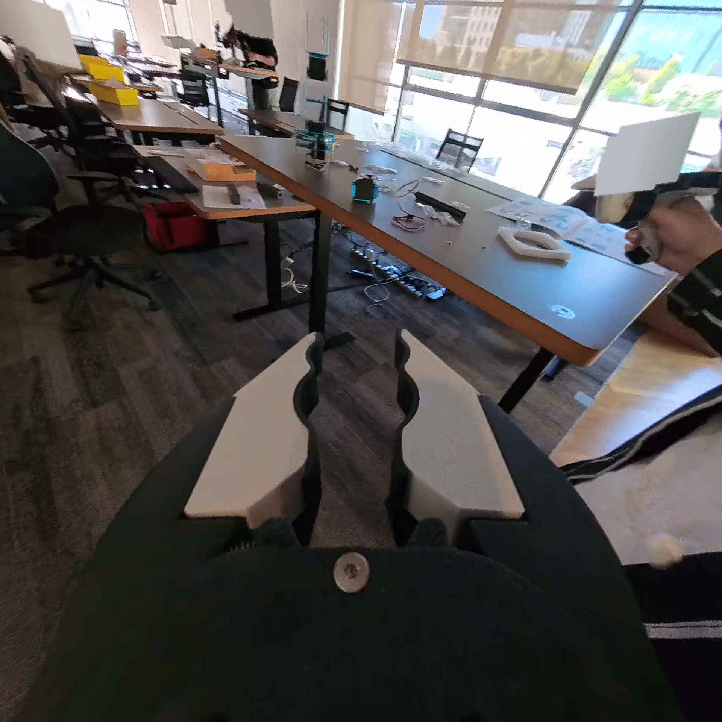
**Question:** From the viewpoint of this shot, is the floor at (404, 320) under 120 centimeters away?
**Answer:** No.

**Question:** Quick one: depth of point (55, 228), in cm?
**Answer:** Estimated at 156.2 centimeters.

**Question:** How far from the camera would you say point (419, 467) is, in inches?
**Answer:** Roughly 2.8 inches.

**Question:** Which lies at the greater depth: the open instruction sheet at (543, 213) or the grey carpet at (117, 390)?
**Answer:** The grey carpet, by depth.

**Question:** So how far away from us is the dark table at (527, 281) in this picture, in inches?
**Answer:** The depth is 20.6 inches.

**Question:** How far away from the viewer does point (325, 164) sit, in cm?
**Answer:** Around 89.1 centimeters.

